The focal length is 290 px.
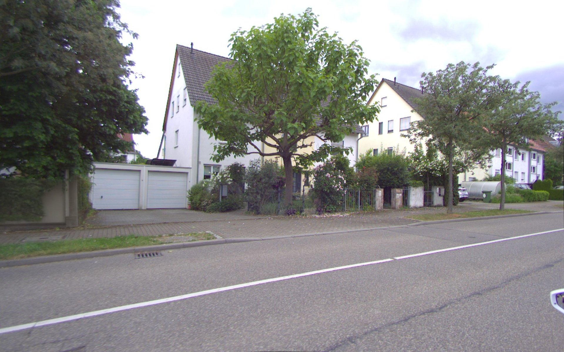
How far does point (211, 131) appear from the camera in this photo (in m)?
16.3

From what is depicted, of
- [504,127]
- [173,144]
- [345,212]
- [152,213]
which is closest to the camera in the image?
[152,213]

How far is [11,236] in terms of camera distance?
6.67 metres

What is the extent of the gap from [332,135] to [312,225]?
192 inches

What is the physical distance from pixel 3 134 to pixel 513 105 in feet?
69.5

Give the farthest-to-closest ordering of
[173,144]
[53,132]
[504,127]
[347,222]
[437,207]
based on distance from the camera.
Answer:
[173,144]
[504,127]
[437,207]
[347,222]
[53,132]

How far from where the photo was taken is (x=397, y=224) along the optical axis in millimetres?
10139

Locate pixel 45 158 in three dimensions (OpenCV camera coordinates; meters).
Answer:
(-6.47, -0.51, 7.83)

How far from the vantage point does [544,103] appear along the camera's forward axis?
14.1 meters

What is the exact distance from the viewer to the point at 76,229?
753 centimetres

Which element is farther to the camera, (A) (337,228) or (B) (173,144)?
(B) (173,144)

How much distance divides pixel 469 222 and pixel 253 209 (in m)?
8.56

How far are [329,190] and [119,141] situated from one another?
8309 mm

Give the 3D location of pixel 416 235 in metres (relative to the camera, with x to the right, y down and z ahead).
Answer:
(3.64, 1.50, 7.93)

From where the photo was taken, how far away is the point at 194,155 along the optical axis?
740 inches

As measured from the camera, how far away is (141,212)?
12.0m

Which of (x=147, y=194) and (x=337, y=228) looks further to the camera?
(x=147, y=194)

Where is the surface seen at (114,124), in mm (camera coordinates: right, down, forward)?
(-5423, -1658, 9263)

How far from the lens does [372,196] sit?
14.8 metres

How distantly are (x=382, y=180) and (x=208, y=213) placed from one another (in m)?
9.90

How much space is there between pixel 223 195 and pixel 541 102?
16315 millimetres

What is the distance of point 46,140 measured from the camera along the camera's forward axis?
8416 mm

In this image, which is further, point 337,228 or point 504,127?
point 504,127
